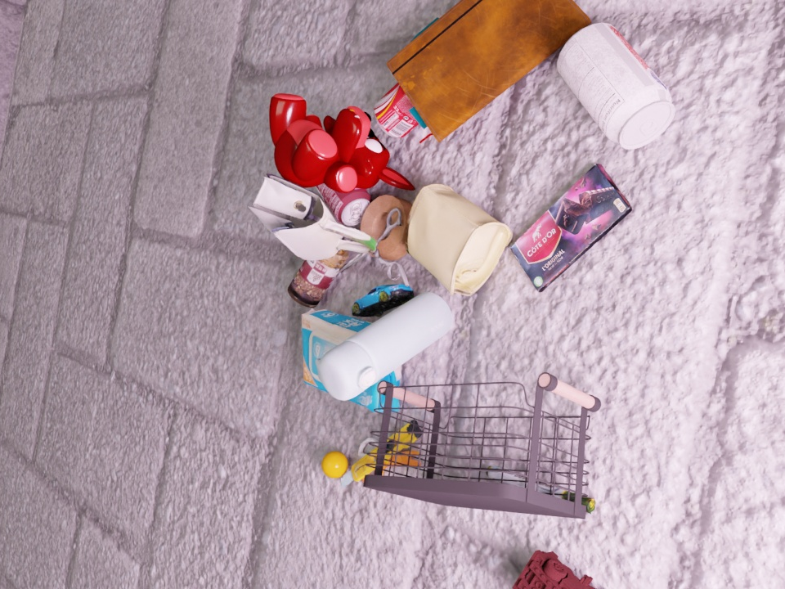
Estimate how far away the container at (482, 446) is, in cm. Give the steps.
Edges: (365, 440), (587, 461)
Actual size parallel to the image plane ≈ 25.3 cm
Size in pixels = √((587 - 365)² + (461 - 440)²) = 223 px
Focal length ≈ 750 px
Depth = focal length · actual size / size in pixels = 750 · 25.3 / 223 = 85.1 cm
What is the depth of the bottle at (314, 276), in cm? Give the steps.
Edges: (341, 250), (305, 306)
Actual size parallel to the image plane ≈ 10.5 cm
Size in pixels = √((341 - 305)² + (306 - 250)²) = 67 px
Depth = focal length · actual size / size in pixels = 750 · 10.5 / 67 = 117.5 cm
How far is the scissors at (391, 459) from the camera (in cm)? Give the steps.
Edges: (350, 468), (419, 451)
Actual size parallel to the image plane ≈ 10.1 cm
Size in pixels = √((419 - 350)² + (468 - 451)²) = 71 px
Depth = focal length · actual size / size in pixels = 750 · 10.1 / 71 = 106.7 cm
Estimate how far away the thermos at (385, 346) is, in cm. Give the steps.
Edges: (324, 386), (447, 304)
Actual size parallel to the image plane ≈ 18.9 cm
Size in pixels = √((447 - 324)² + (386 - 304)²) = 148 px
Depth = focal length · actual size / size in pixels = 750 · 18.9 / 148 = 95.8 cm
